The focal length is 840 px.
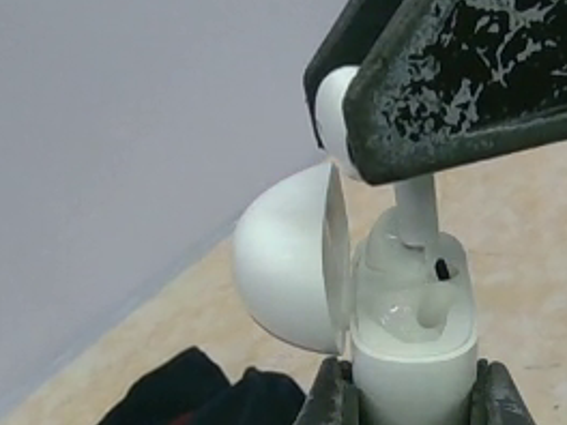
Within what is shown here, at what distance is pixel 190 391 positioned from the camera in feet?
1.71

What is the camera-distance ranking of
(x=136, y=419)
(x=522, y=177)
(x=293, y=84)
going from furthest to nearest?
(x=293, y=84) > (x=522, y=177) > (x=136, y=419)

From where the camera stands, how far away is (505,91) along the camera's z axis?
105mm

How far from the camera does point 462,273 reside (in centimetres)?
13.2

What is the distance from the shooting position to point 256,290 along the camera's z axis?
0.13m

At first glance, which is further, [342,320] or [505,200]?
[505,200]

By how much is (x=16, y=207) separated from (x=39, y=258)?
46 mm

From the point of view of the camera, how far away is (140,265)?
77.5cm

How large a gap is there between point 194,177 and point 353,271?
675 millimetres

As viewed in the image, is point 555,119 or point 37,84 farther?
point 37,84

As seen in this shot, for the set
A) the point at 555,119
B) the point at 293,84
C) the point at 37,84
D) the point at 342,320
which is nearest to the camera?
the point at 555,119

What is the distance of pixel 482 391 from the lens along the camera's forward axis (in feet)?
0.40

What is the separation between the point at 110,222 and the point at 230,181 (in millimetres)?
132

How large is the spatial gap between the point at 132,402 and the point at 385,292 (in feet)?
1.39

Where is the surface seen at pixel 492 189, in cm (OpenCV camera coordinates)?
(18.7, -2.0, 73.6)

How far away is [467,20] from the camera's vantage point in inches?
4.01

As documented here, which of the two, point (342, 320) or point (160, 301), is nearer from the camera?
point (342, 320)

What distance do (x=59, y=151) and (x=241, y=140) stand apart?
186 mm

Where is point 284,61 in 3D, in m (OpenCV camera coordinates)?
(0.004, -0.149, 0.855)

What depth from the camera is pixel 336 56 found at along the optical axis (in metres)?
0.12

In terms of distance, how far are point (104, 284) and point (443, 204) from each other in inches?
11.92

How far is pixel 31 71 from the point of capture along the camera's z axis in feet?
2.25

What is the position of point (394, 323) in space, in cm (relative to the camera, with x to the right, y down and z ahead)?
(1.7, 1.7, 12.4)
